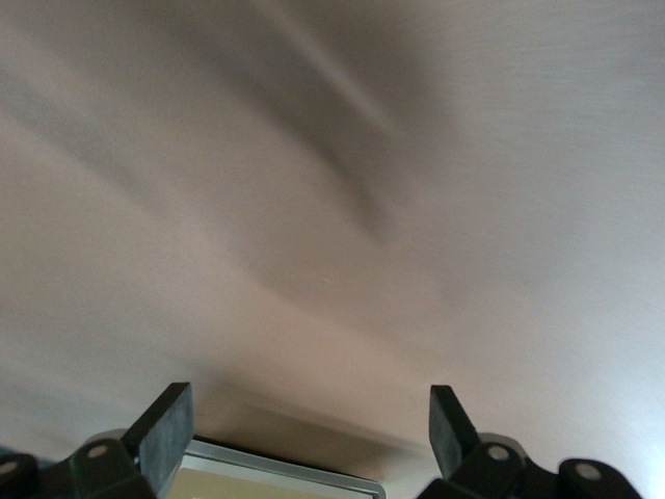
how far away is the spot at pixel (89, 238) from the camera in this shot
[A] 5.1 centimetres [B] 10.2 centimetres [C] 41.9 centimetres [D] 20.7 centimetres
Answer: D
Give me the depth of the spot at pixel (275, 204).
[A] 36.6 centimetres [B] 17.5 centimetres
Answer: B
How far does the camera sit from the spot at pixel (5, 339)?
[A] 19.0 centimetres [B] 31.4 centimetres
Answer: B
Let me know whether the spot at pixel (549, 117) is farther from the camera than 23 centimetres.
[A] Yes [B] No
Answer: B
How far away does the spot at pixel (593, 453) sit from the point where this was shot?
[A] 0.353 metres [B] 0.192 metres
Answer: A
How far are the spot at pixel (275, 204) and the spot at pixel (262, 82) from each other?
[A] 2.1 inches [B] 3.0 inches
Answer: A
